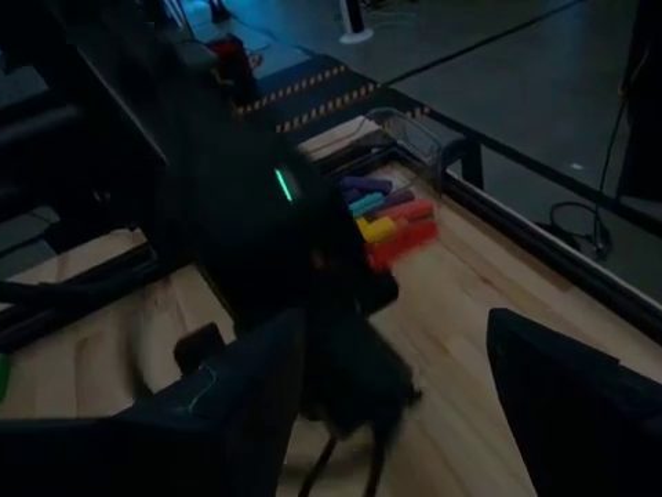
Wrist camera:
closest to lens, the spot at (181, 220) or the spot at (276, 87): The spot at (181, 220)
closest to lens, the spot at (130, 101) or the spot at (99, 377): The spot at (130, 101)
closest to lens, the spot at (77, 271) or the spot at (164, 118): The spot at (164, 118)
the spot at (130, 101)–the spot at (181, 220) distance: 3.0 inches
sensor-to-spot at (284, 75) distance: 140.1 inches
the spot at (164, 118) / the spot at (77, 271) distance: 22.3 inches
